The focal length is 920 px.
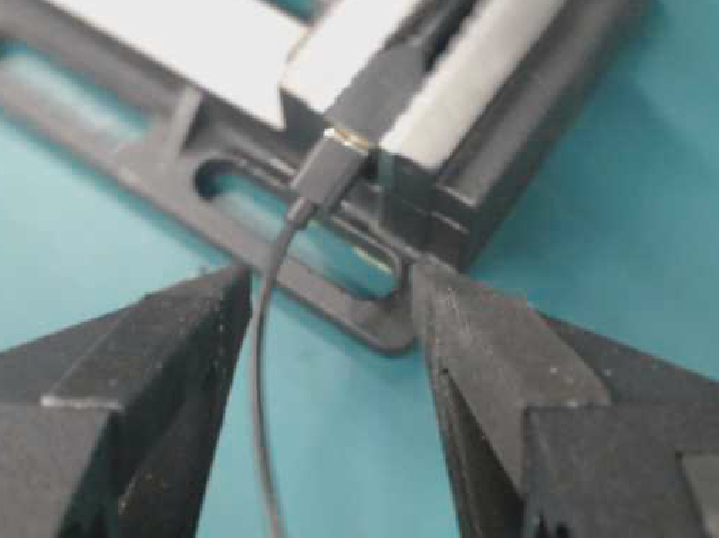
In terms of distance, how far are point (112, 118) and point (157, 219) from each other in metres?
0.05

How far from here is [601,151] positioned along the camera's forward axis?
1.041 feet

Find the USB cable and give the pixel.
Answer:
[257, 352]

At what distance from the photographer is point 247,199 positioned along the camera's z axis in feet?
1.04

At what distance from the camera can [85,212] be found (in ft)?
1.04

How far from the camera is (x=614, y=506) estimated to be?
0.07 meters

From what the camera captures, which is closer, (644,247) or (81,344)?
(81,344)

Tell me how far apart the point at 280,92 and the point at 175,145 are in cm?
6.2

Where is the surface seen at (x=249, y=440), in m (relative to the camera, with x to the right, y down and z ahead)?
(-0.033, 0.051, 0.274)

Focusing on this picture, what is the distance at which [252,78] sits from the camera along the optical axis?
30.2 centimetres

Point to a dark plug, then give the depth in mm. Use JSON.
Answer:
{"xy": [324, 173], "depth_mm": 255}

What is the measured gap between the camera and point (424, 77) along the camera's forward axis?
258 mm

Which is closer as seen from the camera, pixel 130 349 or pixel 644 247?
pixel 130 349

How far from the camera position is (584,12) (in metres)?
0.27

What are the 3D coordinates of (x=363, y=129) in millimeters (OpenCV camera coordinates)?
(1, -38, 255)

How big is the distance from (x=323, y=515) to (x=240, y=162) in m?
0.12

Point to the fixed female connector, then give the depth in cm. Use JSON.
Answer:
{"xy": [388, 74], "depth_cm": 26.0}

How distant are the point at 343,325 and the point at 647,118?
0.13m

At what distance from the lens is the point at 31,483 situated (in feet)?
0.25
